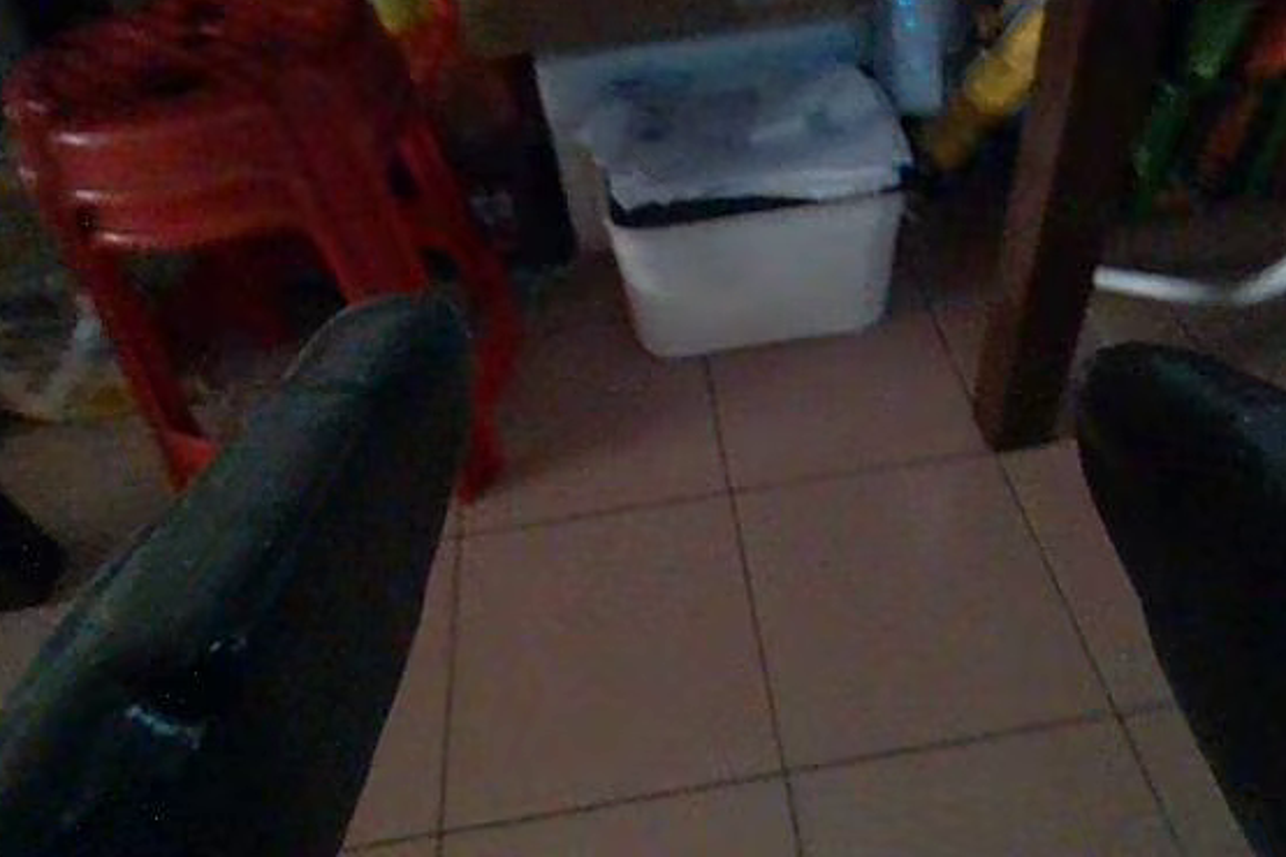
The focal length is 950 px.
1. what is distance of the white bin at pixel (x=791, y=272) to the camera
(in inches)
41 in
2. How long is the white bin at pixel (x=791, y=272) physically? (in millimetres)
297 mm
